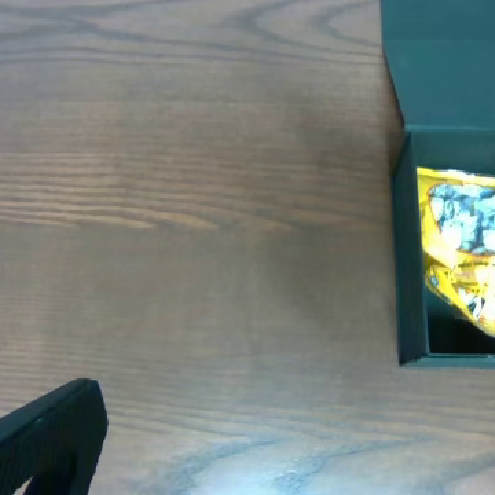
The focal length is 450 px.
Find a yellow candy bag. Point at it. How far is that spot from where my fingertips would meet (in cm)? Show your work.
Where the fingertips would meet: at (300, 405), depth ≈ 9.5 cm
Yellow candy bag: at (468, 201), depth ≈ 38.4 cm
Ahead = object depth - fingertip depth = 38.4 - 9.5 = 28.9 cm
Right of the fingertips ≈ 14.2 cm
Down from the fingertips ≈ -7.4 cm
Total distance = sqrt(ahead^2 + right^2 + down^2) = sqrt(28.9^2 + 14.2^2 + (-7.4)^2) = 33.0 cm
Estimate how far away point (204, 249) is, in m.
0.413
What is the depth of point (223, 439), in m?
0.362
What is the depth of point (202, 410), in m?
0.370
